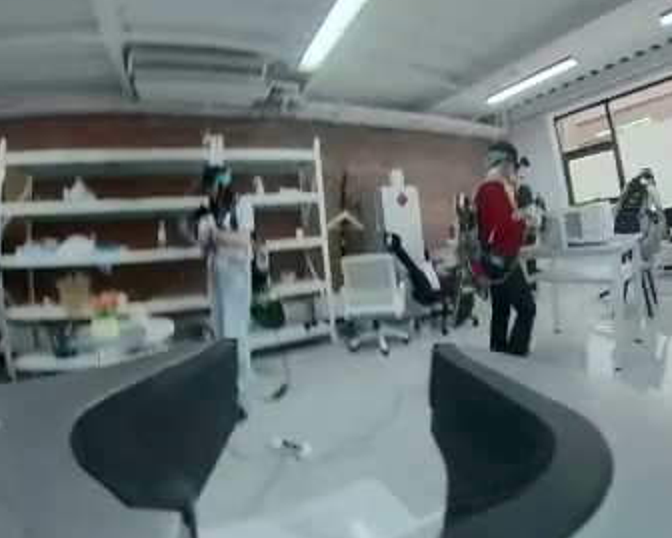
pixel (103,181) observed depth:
2.6 m
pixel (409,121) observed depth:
3.7 m
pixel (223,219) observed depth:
1.9 m
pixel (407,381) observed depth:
2.1 m
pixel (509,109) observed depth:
4.3 m
